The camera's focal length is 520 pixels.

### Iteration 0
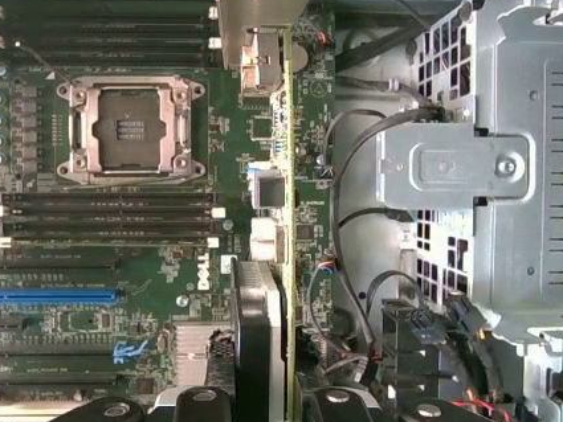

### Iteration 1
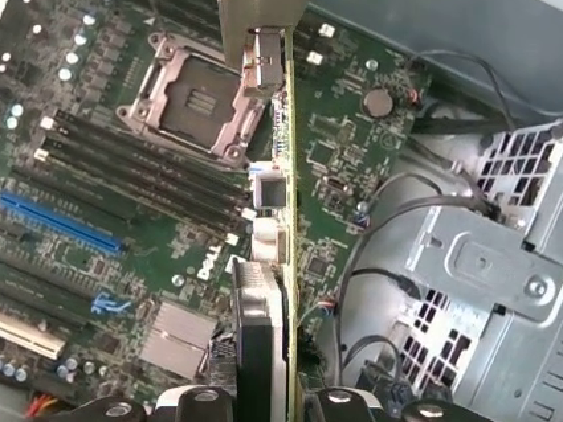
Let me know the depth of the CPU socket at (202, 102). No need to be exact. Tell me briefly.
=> Roughly 359 mm.
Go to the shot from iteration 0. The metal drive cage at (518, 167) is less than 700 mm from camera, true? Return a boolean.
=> True
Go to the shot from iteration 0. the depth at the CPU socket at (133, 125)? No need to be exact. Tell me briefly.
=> About 355 mm from the camera.
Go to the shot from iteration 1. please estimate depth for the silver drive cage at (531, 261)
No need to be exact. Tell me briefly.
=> Around 307 mm.
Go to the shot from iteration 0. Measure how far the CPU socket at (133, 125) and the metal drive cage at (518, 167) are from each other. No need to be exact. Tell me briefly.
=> Around 245 mm, point to point.
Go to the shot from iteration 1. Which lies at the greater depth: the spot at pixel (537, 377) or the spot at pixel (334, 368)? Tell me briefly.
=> That's the spot at pixel (334, 368).
